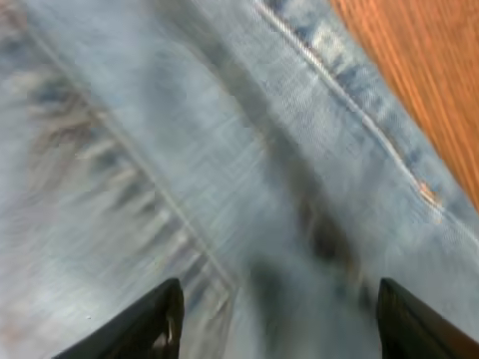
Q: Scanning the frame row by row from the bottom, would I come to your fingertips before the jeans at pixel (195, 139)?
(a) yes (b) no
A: a
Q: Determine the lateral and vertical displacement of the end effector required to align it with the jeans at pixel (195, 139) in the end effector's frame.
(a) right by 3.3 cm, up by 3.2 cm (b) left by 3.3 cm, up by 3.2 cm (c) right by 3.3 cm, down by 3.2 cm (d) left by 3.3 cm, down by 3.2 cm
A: b
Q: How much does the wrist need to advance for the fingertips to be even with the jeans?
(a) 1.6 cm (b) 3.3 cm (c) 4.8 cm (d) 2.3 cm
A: c
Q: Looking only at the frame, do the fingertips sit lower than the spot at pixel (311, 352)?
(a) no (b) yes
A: a
